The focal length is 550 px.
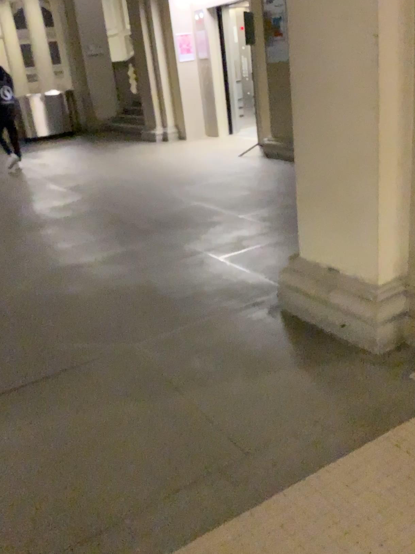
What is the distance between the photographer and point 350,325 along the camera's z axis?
251 centimetres

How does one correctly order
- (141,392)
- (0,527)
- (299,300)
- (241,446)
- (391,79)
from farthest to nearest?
1. (299,300)
2. (141,392)
3. (391,79)
4. (241,446)
5. (0,527)

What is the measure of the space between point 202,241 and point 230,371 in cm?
194

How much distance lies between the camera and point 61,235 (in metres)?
4.84

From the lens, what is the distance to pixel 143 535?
1626 mm

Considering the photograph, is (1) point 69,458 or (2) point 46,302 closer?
(1) point 69,458

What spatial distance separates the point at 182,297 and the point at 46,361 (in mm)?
901

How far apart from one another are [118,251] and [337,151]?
7.47 ft

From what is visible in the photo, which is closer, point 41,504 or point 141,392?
point 41,504

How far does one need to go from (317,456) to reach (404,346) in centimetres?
83

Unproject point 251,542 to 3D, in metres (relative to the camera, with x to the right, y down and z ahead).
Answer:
(0.12, 0.75, 1.54)

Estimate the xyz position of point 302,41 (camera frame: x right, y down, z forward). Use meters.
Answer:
(0.42, -1.03, 2.41)

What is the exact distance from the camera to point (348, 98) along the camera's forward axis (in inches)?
89.1

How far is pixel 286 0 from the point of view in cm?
247

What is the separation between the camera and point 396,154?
2265 mm

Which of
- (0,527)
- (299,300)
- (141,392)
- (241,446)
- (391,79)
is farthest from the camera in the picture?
(299,300)

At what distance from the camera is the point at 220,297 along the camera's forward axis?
3219 millimetres

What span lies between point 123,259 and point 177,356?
1605mm

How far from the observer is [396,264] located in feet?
8.03

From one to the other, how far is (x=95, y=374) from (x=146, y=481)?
82cm

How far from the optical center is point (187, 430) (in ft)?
6.86

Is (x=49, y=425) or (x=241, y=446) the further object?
(x=49, y=425)

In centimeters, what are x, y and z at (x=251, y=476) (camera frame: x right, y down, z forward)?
(14, 66, 181)
